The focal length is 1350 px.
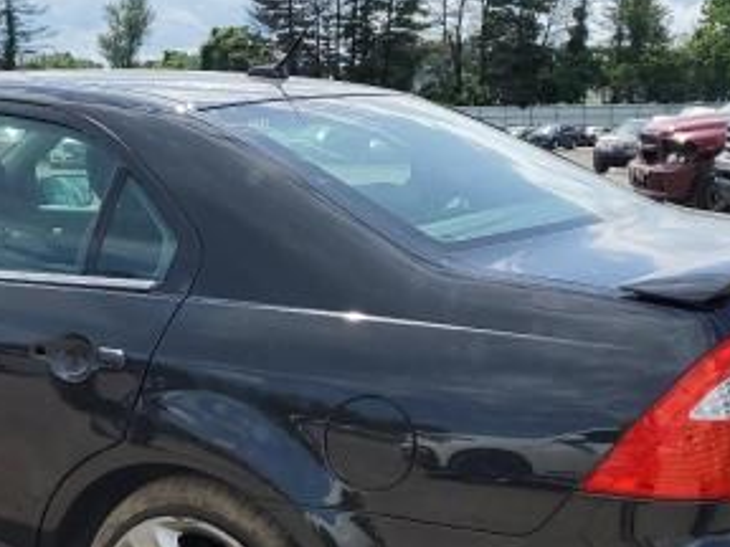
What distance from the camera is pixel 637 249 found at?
3164mm

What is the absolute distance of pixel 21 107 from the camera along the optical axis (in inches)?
138

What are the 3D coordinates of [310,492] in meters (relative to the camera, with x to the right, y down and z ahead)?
(-0.11, 0.45, 2.76)

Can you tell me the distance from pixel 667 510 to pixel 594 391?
0.26 metres

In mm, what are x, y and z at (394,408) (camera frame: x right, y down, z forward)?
(58, 270, 2699)

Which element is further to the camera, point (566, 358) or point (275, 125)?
point (275, 125)

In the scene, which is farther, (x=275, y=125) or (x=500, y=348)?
(x=275, y=125)

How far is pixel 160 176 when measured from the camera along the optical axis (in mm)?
3172

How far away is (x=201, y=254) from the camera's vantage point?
9.99 ft

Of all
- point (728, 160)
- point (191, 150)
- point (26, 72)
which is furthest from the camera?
point (728, 160)

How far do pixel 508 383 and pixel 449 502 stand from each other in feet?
0.84

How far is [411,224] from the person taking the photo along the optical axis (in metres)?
3.07

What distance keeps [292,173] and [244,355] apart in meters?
0.48

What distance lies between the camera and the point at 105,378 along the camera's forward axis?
119 inches

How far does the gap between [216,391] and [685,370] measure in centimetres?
95

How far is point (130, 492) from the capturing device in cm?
306

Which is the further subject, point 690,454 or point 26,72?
point 26,72

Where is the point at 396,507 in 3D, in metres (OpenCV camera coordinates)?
(0.06, 0.47, 2.69)

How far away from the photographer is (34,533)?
3.17m

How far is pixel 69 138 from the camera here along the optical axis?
3.37 m

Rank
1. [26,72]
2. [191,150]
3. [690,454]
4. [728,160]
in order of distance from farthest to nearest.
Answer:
[728,160] → [26,72] → [191,150] → [690,454]

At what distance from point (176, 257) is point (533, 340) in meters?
0.87

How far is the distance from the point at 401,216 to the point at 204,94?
0.77 m
